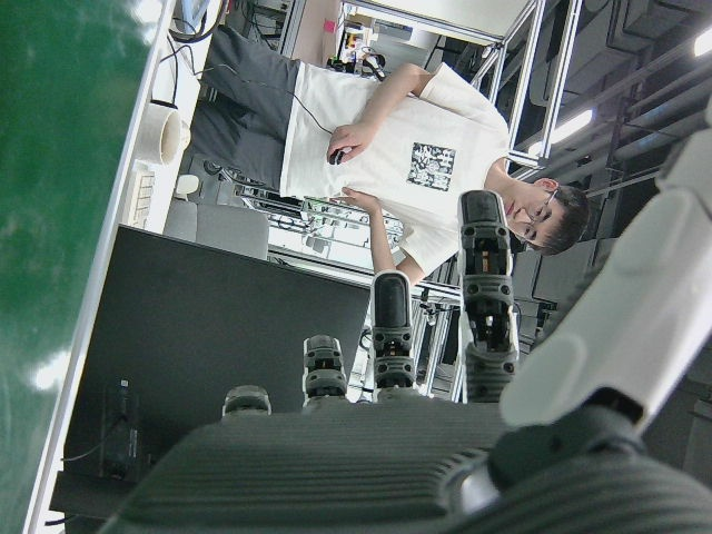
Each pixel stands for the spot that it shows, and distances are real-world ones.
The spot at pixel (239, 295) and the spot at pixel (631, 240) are 486 mm apart.
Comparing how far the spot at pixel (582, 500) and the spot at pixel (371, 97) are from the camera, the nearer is the spot at pixel (582, 500).
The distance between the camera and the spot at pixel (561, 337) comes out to 83 mm.
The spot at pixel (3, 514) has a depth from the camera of 164 mm.
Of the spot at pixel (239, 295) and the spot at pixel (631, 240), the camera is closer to the spot at pixel (631, 240).
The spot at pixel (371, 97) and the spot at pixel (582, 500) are 1437 mm apart.
